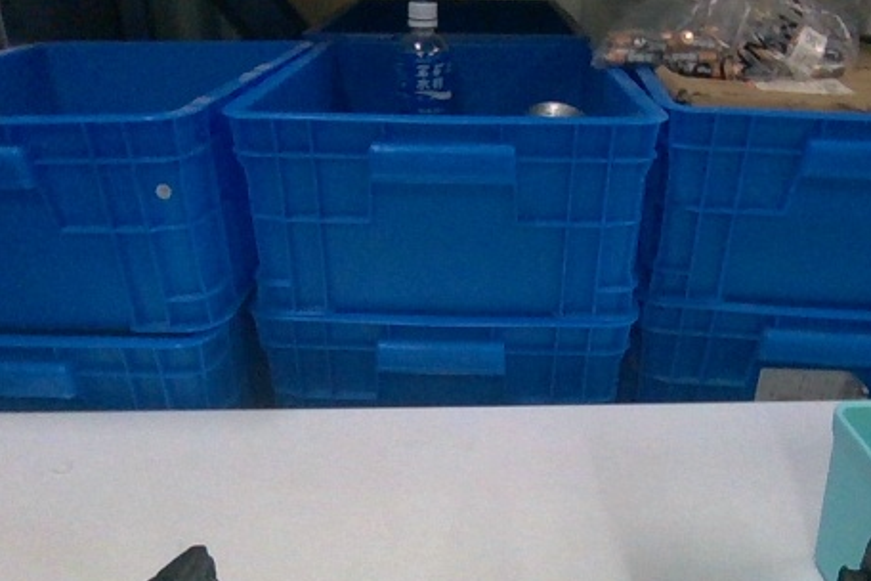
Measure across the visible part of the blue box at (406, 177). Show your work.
Actual span ~ 29.0 cm
Opposite edges: (247, 177), (644, 177)
Span in pixels = 644 - 247 = 397 px
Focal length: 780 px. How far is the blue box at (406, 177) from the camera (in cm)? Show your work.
Distance = focal length * actual span / span in pixels = 780 * 29.0 / 397 = 57.0 cm
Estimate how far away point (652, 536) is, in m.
0.472
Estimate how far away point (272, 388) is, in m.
0.698
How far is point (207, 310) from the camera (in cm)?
57.0
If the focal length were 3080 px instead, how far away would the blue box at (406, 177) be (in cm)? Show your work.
Distance = focal length * actual span / span in pixels = 3080 * 29.0 / 397 = 225.0 cm
